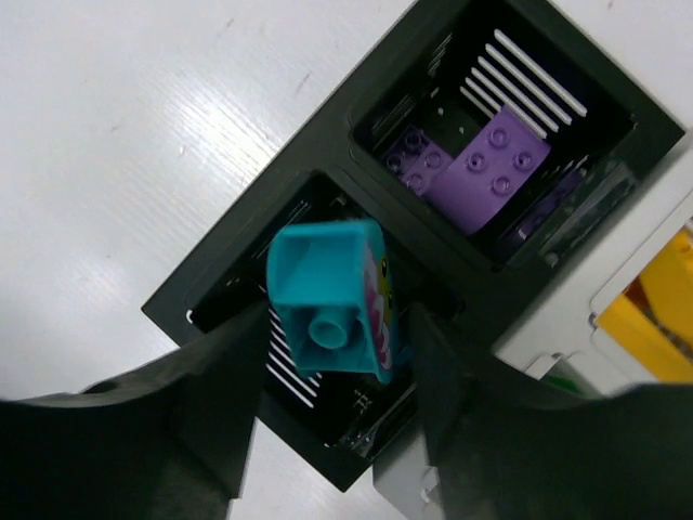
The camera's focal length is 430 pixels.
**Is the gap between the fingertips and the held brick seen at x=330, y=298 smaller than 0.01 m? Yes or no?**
no

